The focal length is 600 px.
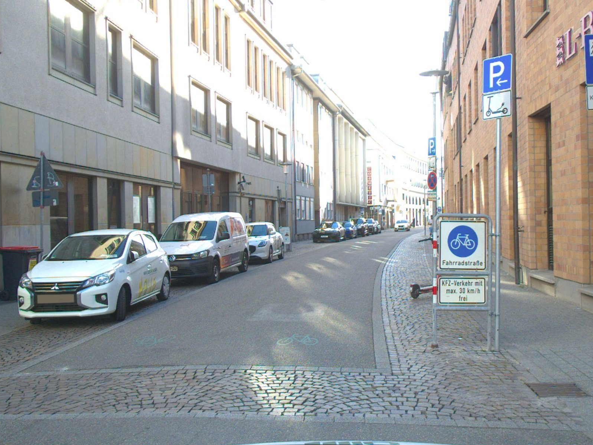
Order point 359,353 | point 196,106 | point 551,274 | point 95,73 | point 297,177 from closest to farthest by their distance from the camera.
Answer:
1. point 359,353
2. point 551,274
3. point 95,73
4. point 196,106
5. point 297,177

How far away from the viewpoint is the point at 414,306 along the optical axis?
35.2 feet

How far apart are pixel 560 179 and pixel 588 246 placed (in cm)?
163

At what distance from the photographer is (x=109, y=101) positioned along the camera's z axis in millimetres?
17602

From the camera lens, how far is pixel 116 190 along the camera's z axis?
18.5m

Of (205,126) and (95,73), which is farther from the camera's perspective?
(205,126)

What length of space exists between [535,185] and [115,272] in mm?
8695

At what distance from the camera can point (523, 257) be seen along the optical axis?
13863 millimetres

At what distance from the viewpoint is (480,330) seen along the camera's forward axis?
846cm

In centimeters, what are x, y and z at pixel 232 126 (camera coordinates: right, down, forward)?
(-317, -452, 2972)

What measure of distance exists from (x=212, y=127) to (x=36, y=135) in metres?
13.3

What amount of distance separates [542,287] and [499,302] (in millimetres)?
1725

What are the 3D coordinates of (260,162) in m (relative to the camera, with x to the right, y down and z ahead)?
(-2.08, -3.31, 34.86)

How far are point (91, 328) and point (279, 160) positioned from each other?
29.9 meters

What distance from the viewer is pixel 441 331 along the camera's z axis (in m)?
8.35

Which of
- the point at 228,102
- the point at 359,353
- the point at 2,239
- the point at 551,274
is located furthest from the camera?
the point at 228,102

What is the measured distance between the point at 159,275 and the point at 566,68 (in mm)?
8518

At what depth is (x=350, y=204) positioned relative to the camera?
215ft

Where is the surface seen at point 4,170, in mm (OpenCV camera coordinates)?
(-6078, -1034, 12730)

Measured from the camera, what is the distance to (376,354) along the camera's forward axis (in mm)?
7063

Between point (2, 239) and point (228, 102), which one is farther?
point (228, 102)

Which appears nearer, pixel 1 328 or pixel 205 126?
pixel 1 328

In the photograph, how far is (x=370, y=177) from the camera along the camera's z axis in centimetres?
7880
